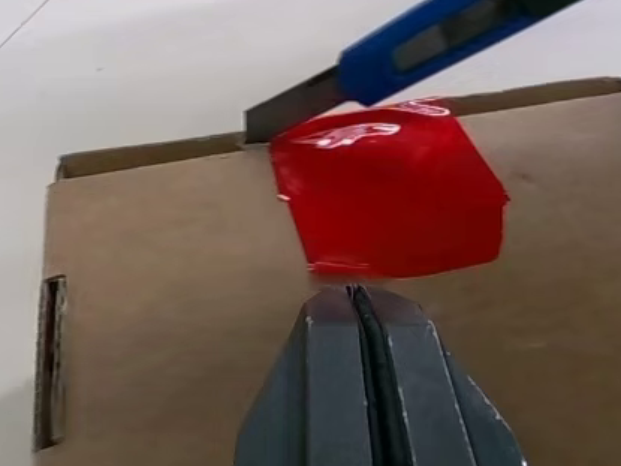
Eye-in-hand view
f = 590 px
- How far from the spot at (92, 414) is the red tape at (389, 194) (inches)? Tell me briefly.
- Roughly 2.8 inches.
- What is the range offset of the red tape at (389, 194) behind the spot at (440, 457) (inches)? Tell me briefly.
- About 2.7 inches further away.
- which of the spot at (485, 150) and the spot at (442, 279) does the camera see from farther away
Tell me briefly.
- The spot at (485, 150), I'd say.
